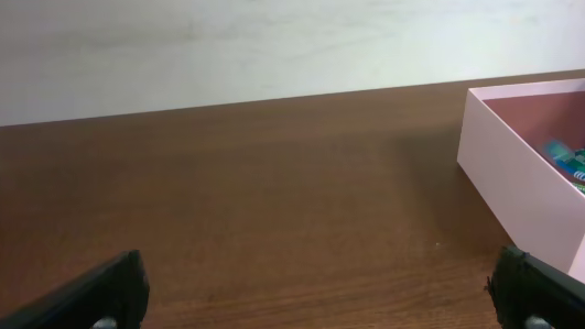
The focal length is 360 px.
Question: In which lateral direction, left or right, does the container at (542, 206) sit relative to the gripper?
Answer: Right, judging by the image.

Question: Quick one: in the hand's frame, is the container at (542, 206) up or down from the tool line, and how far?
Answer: Move 0.090m down.

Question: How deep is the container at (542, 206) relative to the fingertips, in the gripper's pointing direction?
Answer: I'd say 0.148m.

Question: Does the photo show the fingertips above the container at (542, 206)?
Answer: No.

